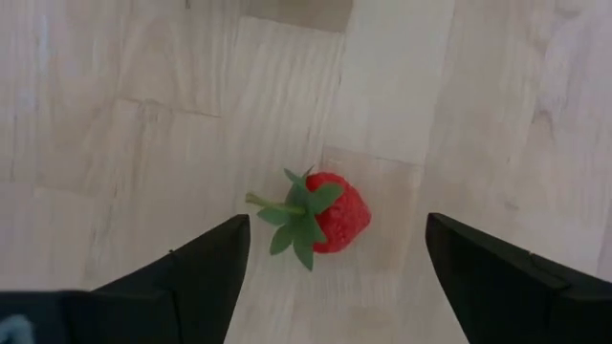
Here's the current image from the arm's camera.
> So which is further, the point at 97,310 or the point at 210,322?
the point at 210,322
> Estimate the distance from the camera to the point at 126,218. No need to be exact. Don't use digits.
fourteen centimetres
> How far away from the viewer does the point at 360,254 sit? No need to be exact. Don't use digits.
fourteen centimetres
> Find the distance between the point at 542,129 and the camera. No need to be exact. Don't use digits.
fourteen centimetres
